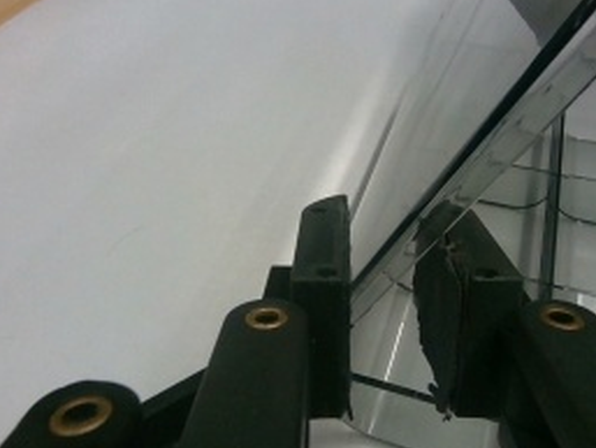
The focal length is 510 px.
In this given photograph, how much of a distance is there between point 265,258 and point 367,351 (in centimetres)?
6.3

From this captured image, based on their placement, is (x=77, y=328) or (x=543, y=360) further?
(x=77, y=328)

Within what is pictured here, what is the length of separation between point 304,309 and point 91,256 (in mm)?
184

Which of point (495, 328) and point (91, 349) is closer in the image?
point (495, 328)

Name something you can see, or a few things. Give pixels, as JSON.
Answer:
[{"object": "lid", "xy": [543, 73]}]

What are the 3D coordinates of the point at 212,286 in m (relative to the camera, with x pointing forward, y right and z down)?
(0.216, -0.036, 0.026)

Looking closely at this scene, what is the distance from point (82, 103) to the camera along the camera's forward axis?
1.048 feet

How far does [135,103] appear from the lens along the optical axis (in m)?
0.31

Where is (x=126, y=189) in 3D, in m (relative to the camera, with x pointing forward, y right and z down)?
(0.263, -0.086, -0.018)

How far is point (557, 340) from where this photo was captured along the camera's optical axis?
66mm

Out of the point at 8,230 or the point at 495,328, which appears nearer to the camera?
the point at 495,328

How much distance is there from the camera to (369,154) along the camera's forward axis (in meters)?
0.26

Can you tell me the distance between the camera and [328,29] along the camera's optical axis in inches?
13.84

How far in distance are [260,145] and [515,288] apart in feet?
0.70

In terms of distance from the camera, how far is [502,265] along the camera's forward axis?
0.08 m

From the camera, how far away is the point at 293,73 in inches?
12.55

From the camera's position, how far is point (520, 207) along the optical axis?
223 mm

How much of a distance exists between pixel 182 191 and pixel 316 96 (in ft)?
0.33
